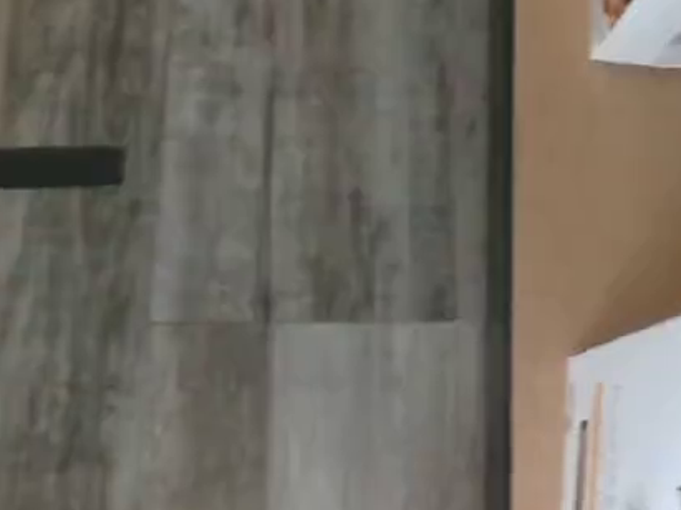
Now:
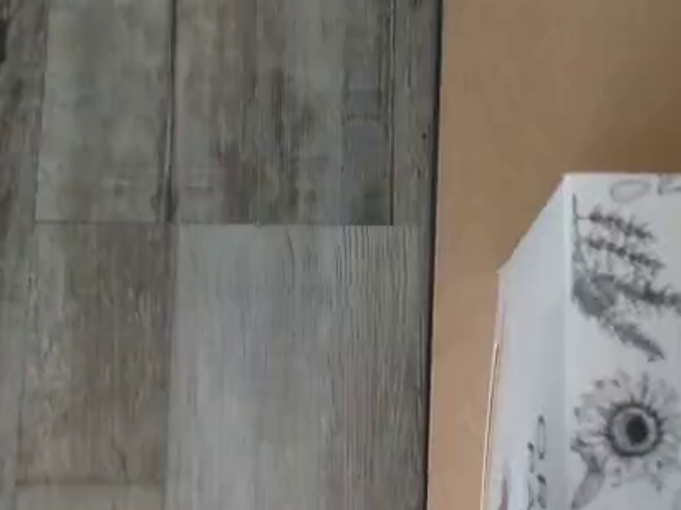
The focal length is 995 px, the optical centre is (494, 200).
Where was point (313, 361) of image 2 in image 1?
[390, 441]
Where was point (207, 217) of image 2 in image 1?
[298, 317]
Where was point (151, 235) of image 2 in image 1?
[250, 334]
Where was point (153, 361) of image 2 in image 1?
[252, 443]
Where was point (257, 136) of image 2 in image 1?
[339, 246]
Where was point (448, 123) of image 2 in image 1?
[521, 239]
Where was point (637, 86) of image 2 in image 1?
[672, 209]
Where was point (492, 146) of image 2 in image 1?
[558, 258]
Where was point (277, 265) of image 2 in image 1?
[358, 358]
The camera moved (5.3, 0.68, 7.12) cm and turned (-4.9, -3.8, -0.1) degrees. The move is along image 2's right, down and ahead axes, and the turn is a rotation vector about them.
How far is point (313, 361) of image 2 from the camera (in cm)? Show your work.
In image 1: (390, 441)
Lens distortion: small
With the camera's turn undone = (390, 441) rotated by (4.9, 3.8, 0.1) degrees = (457, 351)
Disparity in x = 457 - 313 = 144 px
Pixels from centre = 457 - 494 = -37 px
Depth = (focal length * move right - pixels from centre * move ahead) / disparity = (995 * 5.3 - (-37) * 7.12) / 144 = (5273.5 - (-263.44)) / 144 = 5536.94 / 144 = 38.5 cm
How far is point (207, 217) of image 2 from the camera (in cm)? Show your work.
In image 1: (298, 317)
Lens distortion: small
With the camera's turn undone = (298, 317) rotated by (4.9, 3.8, 0.1) degrees = (367, 230)
Disparity in x = 367 - 207 = 160 px
Pixels from centre = 367 - 494 = -127 px
Depth = (focal length * move right - pixels from centre * move ahead) / disparity = (995 * 5.3 - (-127) * 7.12) / 160 = (5273.5 - (-904.24)) / 160 = 6177.74 / 160 = 38.6 cm
